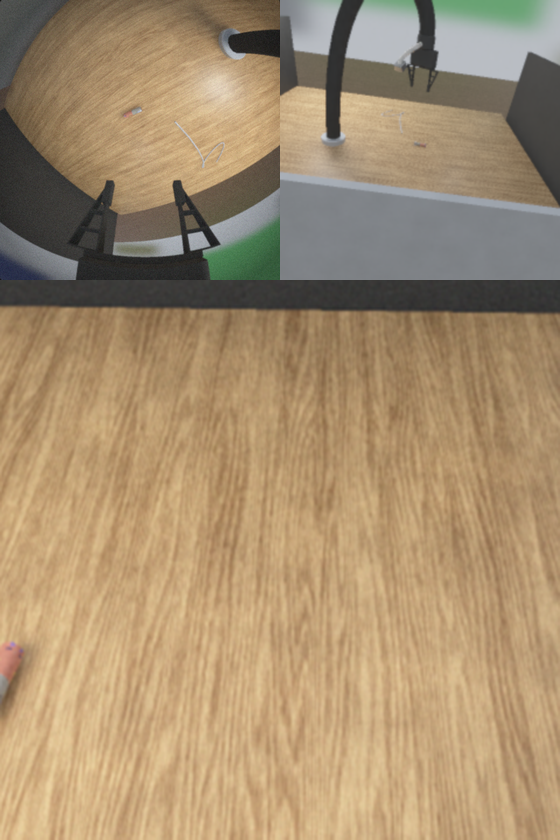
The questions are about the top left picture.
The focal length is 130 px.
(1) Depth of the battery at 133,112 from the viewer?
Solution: 322 mm.
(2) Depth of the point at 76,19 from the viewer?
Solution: 190 mm.
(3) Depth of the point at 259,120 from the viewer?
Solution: 314 mm.
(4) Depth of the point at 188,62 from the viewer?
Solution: 253 mm.
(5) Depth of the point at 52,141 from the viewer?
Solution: 407 mm.
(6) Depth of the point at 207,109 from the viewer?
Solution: 317 mm.
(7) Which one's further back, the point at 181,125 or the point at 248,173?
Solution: The point at 248,173.
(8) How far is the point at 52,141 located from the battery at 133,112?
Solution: 344 mm.
